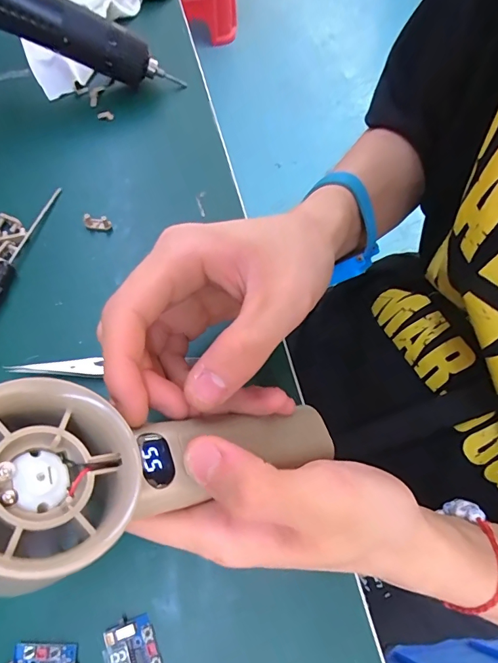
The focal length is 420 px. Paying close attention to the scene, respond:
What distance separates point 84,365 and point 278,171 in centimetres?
116.0

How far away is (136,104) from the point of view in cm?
35.1

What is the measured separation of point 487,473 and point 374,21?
1.899 m

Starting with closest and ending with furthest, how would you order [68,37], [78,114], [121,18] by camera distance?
[68,37] < [78,114] < [121,18]

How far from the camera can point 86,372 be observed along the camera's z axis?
0.233 metres

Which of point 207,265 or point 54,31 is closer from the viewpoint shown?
point 207,265

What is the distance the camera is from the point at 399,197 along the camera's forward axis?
0.332m

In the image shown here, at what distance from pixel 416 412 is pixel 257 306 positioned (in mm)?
227

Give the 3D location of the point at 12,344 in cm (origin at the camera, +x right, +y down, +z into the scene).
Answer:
(-14.7, 0.9, 24.2)

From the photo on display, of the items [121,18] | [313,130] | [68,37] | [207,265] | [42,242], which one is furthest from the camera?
[313,130]

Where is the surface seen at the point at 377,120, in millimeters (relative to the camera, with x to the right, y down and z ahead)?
(95, -159, 348)

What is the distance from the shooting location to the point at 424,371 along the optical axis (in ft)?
1.148

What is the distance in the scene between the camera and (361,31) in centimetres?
167.1

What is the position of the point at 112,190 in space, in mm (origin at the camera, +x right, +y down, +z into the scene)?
(-101, -101, 302)

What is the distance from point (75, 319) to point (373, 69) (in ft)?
5.564

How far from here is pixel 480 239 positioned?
0.803 ft

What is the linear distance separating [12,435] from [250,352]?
0.089m

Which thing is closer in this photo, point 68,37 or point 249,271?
point 249,271

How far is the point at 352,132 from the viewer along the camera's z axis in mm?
1377

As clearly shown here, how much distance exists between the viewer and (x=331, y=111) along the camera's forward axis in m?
1.463

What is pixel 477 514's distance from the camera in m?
0.216

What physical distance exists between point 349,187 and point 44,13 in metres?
0.248

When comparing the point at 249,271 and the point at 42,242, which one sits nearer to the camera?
the point at 249,271
